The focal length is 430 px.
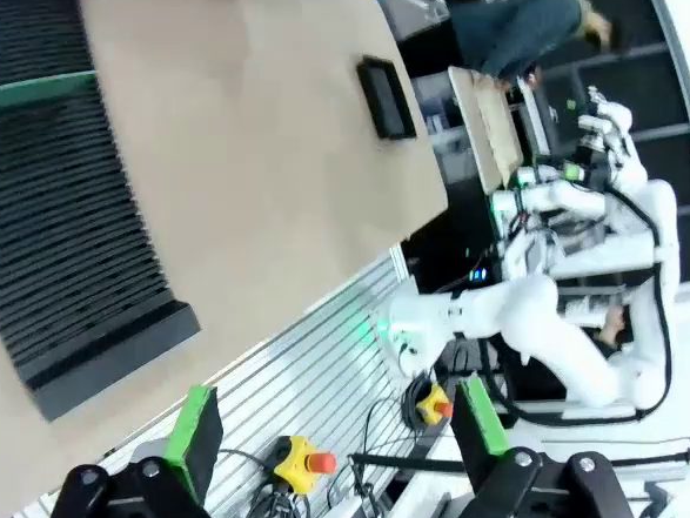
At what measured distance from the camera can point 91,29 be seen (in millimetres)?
371

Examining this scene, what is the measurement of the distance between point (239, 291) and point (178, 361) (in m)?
0.120

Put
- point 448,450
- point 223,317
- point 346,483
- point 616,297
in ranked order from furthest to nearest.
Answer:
point 616,297
point 448,450
point 346,483
point 223,317

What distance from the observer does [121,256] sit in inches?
14.47

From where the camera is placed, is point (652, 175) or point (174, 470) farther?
point (652, 175)

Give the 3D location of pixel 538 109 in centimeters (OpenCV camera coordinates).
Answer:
(215.8, -167.4, 422.5)

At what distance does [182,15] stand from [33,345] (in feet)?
1.474

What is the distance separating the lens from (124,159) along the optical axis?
0.402 meters

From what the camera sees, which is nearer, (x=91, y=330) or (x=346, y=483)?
(x=91, y=330)

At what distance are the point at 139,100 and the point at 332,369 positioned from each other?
0.631m

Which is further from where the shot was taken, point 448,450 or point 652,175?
point 652,175

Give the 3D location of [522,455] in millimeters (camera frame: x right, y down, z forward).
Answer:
(45, 50, 94)

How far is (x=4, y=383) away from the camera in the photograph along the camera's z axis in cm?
26.5

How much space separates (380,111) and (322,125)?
18.5 centimetres

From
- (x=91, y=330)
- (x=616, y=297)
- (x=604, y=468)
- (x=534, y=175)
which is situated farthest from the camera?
(x=616, y=297)

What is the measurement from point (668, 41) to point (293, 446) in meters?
5.004

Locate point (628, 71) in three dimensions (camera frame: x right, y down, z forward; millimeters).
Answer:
(3015, -2027, 3519)

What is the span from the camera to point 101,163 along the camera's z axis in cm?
36.0

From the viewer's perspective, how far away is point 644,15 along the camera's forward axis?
3.132m

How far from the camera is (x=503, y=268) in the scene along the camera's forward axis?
78.57 inches

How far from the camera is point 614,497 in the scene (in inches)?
2.91

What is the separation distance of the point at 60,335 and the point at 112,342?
0.048 metres

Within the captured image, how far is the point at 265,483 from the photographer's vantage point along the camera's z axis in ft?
2.129
